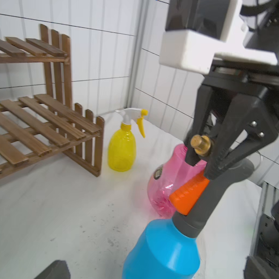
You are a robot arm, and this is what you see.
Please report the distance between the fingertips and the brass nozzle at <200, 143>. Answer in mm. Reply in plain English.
Straight-line range from the fingertips to the brass nozzle at <200, 143>: 127 mm.
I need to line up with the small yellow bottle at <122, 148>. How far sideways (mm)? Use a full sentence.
With respect to the gripper tips, the lateral displacement of the small yellow bottle at <122, 148> is 74 mm to the left.
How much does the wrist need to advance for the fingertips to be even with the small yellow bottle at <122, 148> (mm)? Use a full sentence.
Counting only the direction the gripper points, the small yellow bottle at <122, 148> is ahead of the jaw tips by 410 mm.
